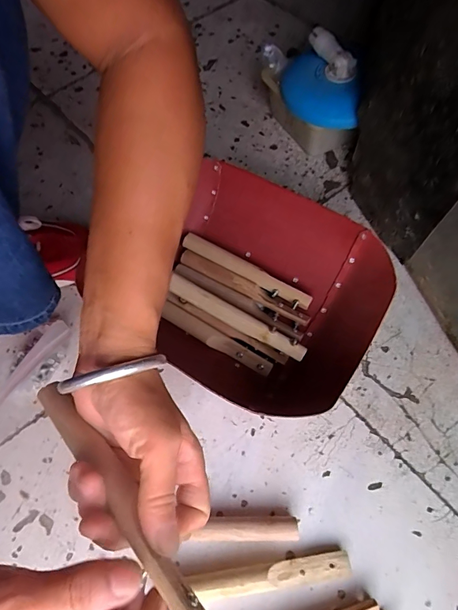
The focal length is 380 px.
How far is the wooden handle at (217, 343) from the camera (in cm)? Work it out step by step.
Opposite edges: (163, 308), (270, 372)
Actual size ≈ 13.9 cm
Size in pixels = √((270 − 163)² + (372 − 308)²) = 125 px
Depth = focal length × actual size ÷ size in pixels = 380 × 13.9 ÷ 125 = 42.3 cm
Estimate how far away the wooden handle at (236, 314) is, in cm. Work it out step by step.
Opposite edges: (170, 281), (303, 357)
Actual size ≈ 17.3 cm
Size in pixels = √((303 − 170)² + (357 − 281)²) = 153 px
Depth = focal length × actual size ÷ size in pixels = 380 × 17.3 ÷ 153 = 43.0 cm
